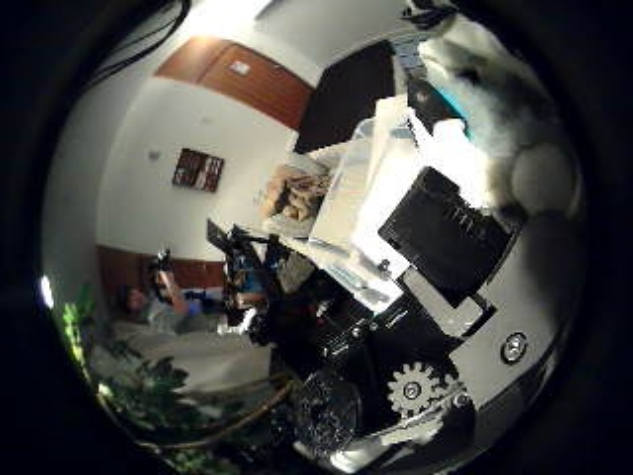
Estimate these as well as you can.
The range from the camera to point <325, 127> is 6.6 ft.
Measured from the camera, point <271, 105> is 6.9 ft away.
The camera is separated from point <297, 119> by 8.2 ft.
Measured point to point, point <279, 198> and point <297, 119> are 8.3 ft apart.
